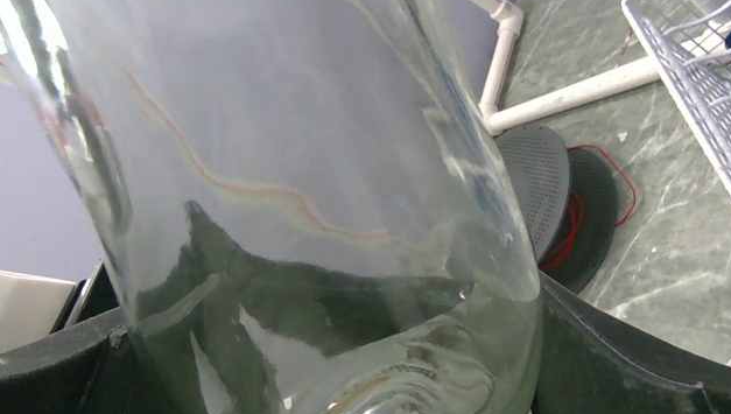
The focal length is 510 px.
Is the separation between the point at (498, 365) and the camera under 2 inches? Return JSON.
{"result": false}

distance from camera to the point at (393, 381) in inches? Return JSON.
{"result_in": 3.5}

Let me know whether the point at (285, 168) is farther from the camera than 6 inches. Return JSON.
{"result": false}

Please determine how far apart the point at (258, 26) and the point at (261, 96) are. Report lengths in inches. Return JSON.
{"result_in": 0.4}

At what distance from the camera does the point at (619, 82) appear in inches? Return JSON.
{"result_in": 20.0}

